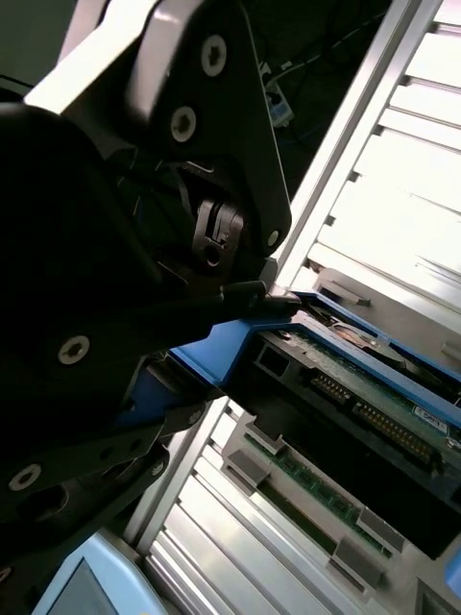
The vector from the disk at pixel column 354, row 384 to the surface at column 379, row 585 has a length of 0.25 m.
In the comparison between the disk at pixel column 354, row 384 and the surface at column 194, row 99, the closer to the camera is the surface at column 194, row 99.
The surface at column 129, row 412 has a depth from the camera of 0.10 m.
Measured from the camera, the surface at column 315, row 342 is 0.15 m away.
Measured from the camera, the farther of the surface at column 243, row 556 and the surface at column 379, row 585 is the surface at column 243, row 556.
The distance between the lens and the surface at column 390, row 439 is 0.11 m.
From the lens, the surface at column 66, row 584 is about 0.43 m away.
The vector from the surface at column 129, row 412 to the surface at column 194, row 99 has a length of 0.07 m.
